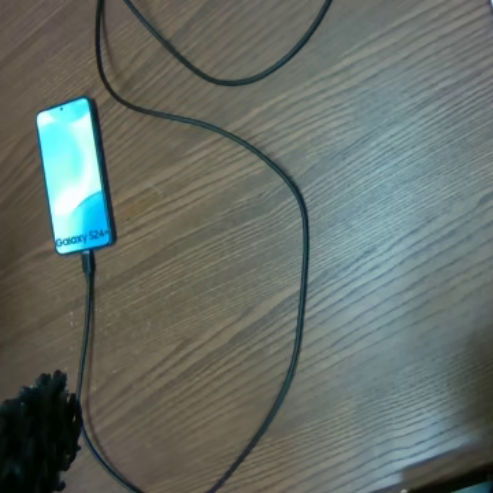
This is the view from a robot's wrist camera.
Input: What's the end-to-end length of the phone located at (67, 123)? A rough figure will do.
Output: 6 inches
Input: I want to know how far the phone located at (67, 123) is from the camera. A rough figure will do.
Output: 18 inches
